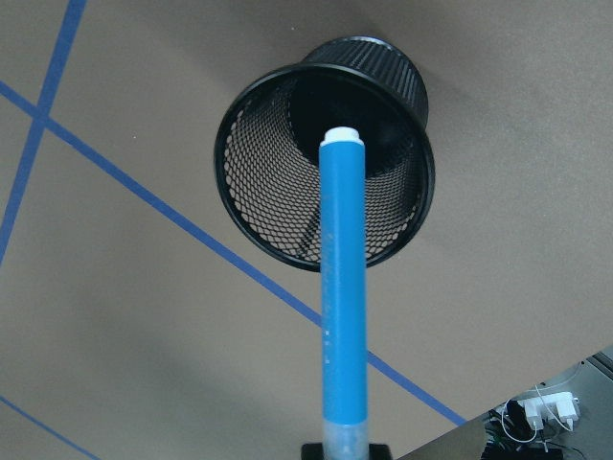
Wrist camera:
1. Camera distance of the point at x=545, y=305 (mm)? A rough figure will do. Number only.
293
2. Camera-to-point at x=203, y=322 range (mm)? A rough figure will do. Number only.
382
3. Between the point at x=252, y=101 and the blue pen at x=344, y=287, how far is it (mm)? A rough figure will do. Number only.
86
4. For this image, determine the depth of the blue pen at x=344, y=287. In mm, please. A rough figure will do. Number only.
138
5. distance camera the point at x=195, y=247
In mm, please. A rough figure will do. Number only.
342
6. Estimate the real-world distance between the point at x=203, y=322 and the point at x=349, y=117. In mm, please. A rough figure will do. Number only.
222
